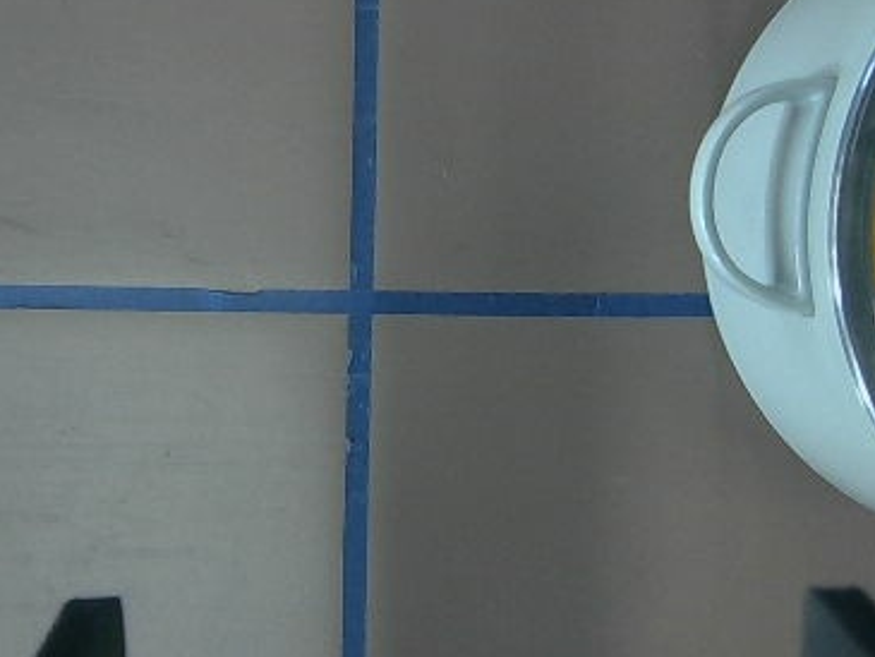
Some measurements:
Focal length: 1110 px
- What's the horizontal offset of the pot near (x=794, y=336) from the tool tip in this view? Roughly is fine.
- Right by 12 cm.
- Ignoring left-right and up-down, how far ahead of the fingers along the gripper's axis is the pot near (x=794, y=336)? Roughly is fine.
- 19 cm.
